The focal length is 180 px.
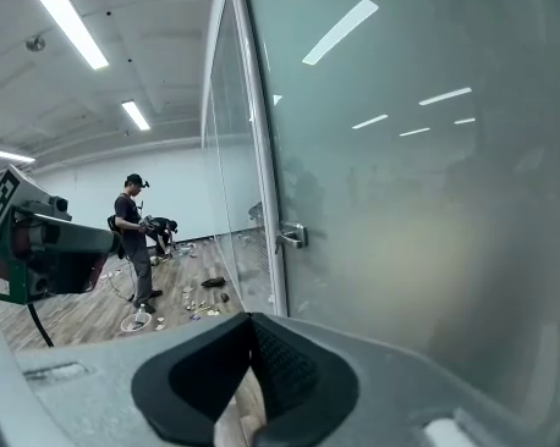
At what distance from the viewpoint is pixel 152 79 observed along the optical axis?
2396 millimetres

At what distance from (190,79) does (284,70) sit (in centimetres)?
370.4

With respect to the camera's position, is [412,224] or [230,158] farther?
[230,158]

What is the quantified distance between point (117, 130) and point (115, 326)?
4.539m

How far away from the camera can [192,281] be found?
2.434 meters

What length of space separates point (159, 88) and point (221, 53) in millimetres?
3014

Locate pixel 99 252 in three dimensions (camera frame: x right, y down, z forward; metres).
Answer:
(-0.185, 0.031, 0.138)

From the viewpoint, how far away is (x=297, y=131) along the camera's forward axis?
0.502 metres

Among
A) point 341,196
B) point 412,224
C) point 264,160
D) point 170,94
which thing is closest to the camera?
point 412,224

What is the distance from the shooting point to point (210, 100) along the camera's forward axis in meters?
1.614

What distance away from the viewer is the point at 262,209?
2.672 ft

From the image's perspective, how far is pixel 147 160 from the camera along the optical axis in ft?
12.466

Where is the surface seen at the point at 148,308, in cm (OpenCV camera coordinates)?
(-146.0, 98.1, 167.5)

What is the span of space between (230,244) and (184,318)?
91.6cm

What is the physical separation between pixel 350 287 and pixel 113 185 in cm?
539.1

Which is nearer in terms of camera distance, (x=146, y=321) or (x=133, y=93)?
(x=146, y=321)

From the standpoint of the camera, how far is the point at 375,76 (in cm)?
24.6

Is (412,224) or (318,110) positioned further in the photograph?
(318,110)

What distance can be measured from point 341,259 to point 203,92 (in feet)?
9.644

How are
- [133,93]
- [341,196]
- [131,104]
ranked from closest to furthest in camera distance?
[341,196]
[131,104]
[133,93]

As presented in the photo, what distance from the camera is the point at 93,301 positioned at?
5.539ft

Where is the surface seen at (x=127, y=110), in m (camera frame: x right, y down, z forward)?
(-2.373, -1.839, 2.086)

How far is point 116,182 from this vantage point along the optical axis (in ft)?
11.536
